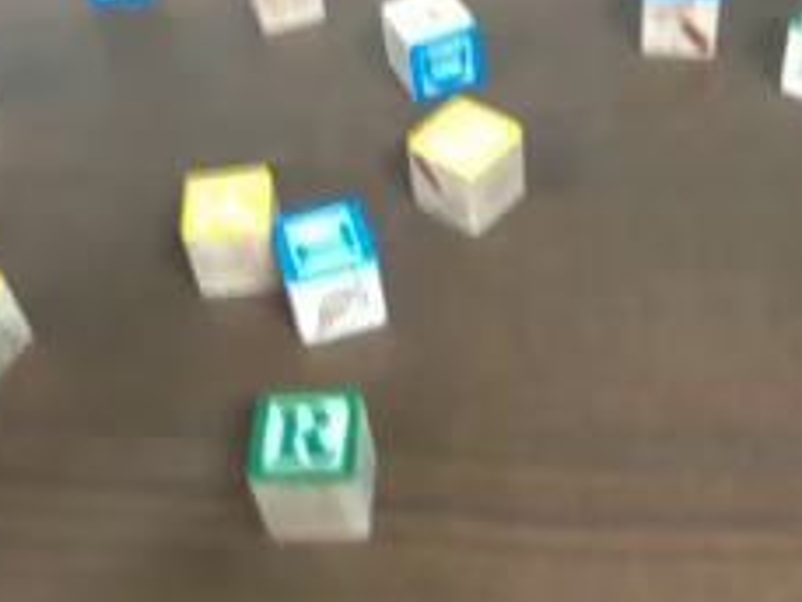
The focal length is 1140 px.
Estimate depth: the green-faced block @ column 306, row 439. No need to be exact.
321 millimetres, roughly.
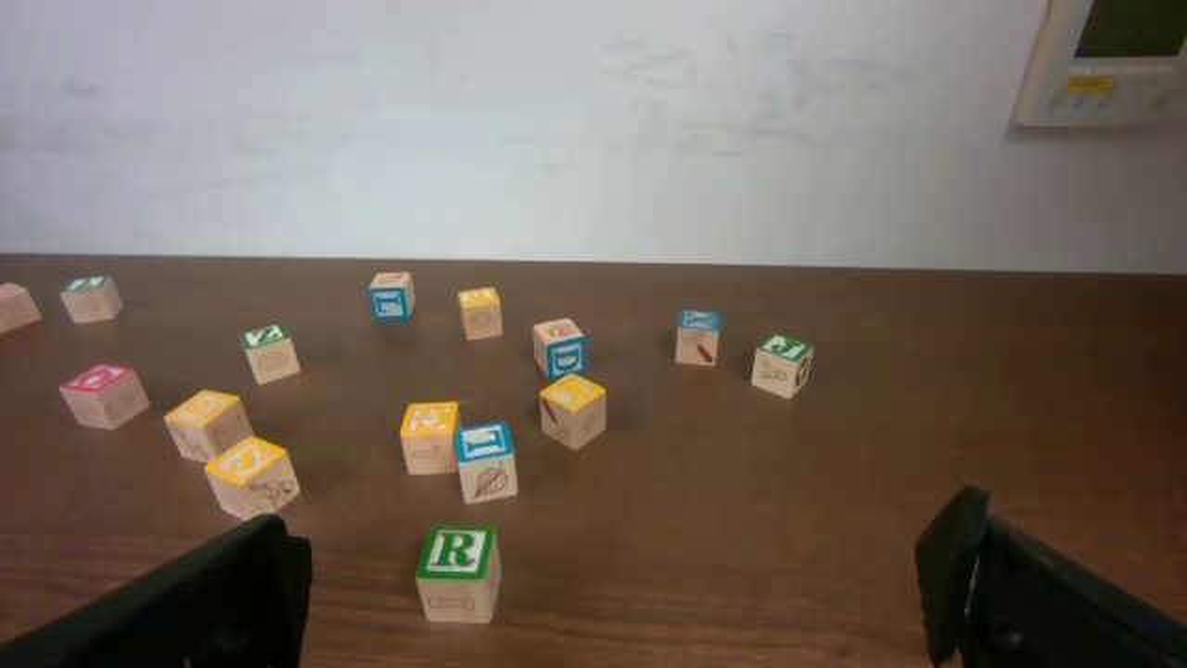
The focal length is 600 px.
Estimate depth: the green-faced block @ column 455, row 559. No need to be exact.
266 millimetres, roughly.
